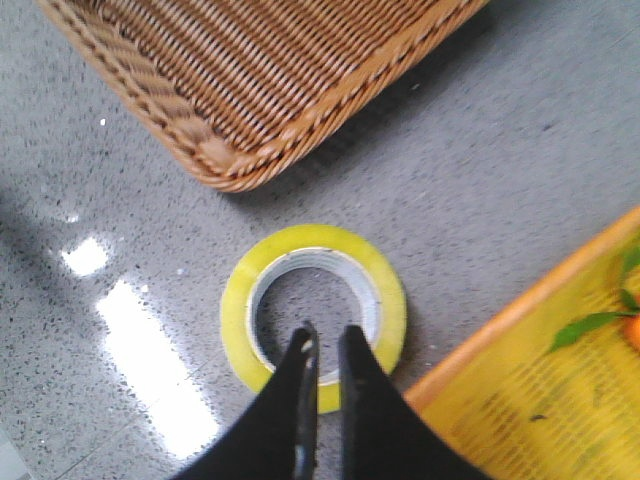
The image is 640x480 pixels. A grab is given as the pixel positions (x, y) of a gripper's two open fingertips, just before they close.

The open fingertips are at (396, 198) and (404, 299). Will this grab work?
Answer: No

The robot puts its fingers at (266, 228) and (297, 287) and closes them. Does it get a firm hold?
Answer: Yes

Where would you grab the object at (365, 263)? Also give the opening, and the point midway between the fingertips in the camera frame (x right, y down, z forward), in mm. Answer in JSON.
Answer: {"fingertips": [[281, 208], [292, 309]], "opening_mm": 70, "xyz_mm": [-25, 19, 326]}

